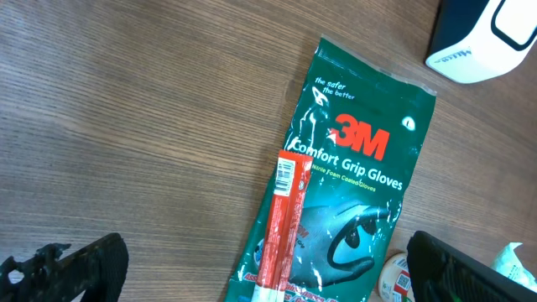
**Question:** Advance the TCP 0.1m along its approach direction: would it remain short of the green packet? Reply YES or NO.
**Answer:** YES

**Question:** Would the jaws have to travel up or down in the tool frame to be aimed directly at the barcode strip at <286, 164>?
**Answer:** Down

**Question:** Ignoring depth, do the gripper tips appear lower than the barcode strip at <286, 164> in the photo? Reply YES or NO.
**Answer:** YES

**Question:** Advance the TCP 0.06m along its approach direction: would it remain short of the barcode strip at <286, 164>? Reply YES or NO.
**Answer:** YES

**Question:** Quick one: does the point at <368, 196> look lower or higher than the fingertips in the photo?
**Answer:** Higher

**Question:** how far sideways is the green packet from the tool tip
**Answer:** 0.088m to the right

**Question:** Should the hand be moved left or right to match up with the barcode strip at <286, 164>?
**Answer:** Right

